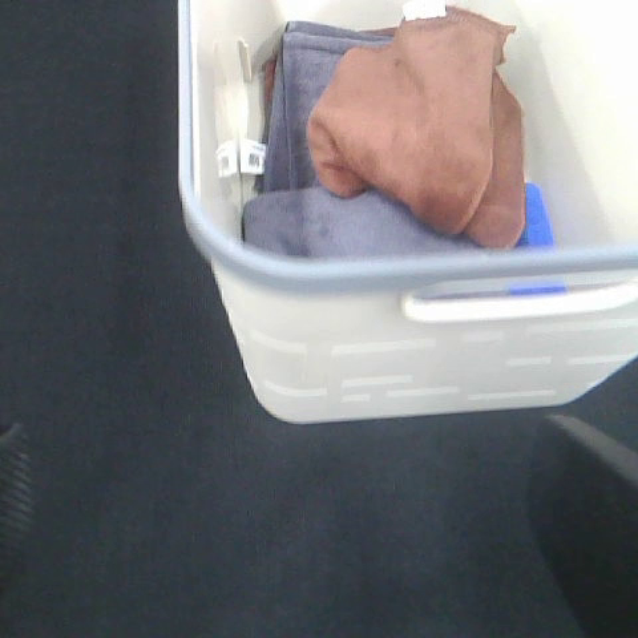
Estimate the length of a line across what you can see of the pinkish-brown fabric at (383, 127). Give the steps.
Real size ≈ 13.3 cm
Edges: (309, 127), (520, 127)
Apparent size = 520 - 309 = 211 px
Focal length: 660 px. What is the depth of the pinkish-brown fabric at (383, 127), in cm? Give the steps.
Depth = focal length × real size / apparent size = 660 × 13.3 / 211 = 41.6 cm
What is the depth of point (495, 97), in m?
0.411
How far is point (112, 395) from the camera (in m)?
0.429
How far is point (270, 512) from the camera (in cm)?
39.8
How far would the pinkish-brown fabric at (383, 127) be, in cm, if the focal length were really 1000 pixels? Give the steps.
Depth = focal length × real size / apparent size = 1000 × 13.3 / 211 = 63.0 cm
